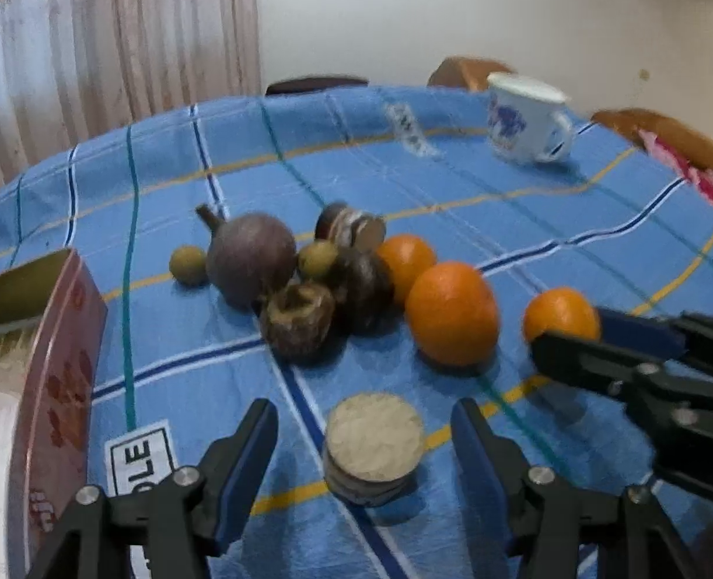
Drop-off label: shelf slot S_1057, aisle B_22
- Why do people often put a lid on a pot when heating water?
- To keep heat in so it boils faster.
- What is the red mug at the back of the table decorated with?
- The mug is white, with a blue and purple design.
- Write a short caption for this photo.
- A robot gripper reaches towards a round, pale object on a blue checked tablecloth, with fruit gathered behind it.
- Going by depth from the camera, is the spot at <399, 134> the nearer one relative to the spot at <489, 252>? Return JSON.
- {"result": false}
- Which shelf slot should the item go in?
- The item should go in shelf slot S_1057.
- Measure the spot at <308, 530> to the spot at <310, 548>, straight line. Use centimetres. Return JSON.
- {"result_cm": 0.7}
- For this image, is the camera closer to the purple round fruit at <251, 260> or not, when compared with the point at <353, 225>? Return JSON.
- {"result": true}
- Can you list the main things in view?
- There are orange fruits, a purple round fruit, small green fruits, some brown fruit-like things, a round pale object, a white mug, a pinkish tin, a blue tablecloth, a curtain and black gripper parts.
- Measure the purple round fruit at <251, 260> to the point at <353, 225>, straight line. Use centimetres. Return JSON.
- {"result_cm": 6.1}
